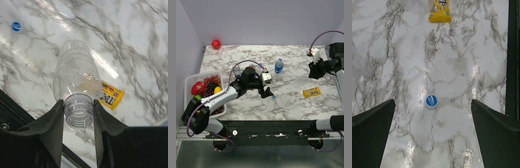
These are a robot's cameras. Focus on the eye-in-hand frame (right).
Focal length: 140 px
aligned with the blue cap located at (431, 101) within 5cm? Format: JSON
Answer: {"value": false}
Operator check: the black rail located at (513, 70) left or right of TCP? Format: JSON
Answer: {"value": "right"}
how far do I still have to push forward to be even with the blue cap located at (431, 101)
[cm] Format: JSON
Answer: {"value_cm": 8.3}
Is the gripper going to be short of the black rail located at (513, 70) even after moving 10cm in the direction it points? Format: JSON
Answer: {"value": true}
